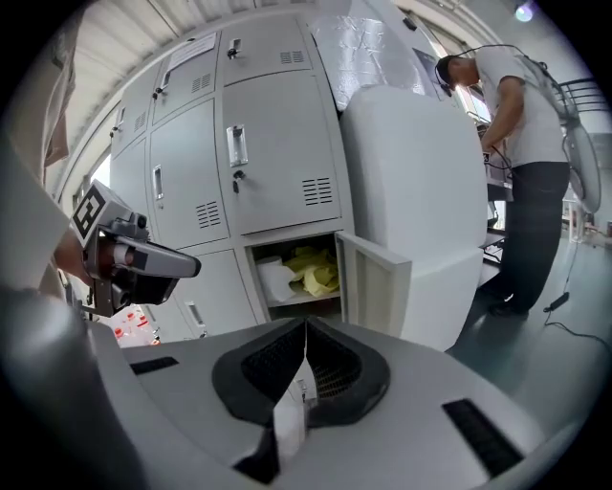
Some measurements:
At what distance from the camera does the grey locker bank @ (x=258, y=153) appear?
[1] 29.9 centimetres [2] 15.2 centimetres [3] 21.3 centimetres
1

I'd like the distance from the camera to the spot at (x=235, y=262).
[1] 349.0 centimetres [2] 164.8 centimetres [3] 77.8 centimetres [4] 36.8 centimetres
4

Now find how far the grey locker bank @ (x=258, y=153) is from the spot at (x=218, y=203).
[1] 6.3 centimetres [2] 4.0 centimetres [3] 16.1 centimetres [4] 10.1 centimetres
3

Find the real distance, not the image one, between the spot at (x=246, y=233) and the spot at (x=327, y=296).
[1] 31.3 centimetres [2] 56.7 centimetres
1

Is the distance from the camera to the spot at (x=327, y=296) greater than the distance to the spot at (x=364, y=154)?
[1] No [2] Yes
2

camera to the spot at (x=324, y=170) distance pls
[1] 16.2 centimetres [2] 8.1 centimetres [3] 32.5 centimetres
3

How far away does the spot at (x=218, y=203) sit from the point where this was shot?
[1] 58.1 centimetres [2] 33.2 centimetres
2

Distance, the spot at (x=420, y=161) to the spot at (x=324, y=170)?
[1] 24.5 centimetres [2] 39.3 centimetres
1

